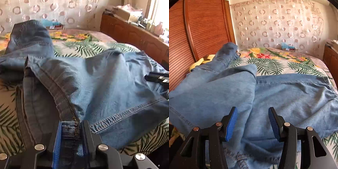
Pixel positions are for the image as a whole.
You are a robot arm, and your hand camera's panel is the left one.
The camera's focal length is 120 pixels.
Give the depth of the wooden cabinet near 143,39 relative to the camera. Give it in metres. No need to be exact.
about 1.50 m
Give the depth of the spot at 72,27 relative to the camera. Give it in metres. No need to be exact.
about 2.02 m
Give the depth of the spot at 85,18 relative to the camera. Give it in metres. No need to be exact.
about 1.99 m
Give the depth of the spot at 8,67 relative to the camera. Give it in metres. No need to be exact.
about 0.22 m
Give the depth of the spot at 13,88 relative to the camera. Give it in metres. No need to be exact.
about 0.24 m
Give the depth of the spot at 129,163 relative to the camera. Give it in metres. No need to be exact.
about 0.06 m
